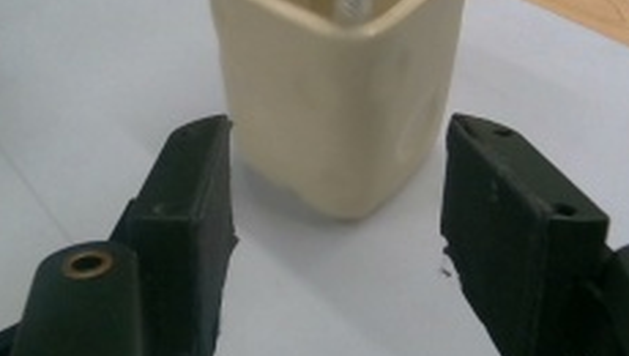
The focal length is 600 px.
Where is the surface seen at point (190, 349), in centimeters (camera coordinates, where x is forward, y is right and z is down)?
(7.9, -1.6, 2.2)

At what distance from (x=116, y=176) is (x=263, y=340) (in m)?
0.12

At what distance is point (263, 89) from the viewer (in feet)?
0.75

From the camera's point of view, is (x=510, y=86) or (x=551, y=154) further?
(x=510, y=86)

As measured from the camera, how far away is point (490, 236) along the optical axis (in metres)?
0.09

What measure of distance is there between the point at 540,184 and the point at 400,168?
0.579 ft

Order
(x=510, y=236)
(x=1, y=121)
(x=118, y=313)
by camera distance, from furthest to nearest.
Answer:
(x=1, y=121) > (x=510, y=236) > (x=118, y=313)

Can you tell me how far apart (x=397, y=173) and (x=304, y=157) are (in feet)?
0.14

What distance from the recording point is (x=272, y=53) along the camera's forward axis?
0.21 m

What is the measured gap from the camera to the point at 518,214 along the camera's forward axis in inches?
3.14

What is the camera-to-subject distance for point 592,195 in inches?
10.93

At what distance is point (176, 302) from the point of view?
3.03 inches

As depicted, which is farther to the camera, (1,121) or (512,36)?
(512,36)

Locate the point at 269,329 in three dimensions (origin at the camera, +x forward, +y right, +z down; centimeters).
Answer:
(24.0, -1.8, 6.0)

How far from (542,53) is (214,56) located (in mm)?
191

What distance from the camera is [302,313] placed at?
0.24 metres

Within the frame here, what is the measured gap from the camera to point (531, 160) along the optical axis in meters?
0.09

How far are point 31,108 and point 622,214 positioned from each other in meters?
0.30

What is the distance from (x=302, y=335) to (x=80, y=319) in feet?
0.60

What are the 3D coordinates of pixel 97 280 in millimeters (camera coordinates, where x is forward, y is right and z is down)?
(67, -25, 12)

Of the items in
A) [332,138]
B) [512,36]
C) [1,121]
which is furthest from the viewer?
[512,36]

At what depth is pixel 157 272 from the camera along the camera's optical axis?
2.97 inches

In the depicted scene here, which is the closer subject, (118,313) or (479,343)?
(118,313)
